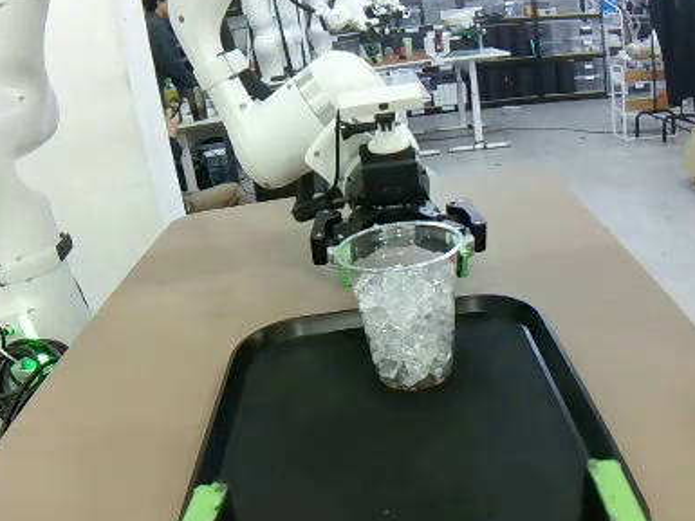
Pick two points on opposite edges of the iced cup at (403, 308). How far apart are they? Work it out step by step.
True size ~ 13.5 cm
Endpoints: (403, 222), (403, 388)
Size in pixels = 388 - 222 = 166 px
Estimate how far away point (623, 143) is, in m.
4.406
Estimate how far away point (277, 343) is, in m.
0.589
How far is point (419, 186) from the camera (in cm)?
60.6
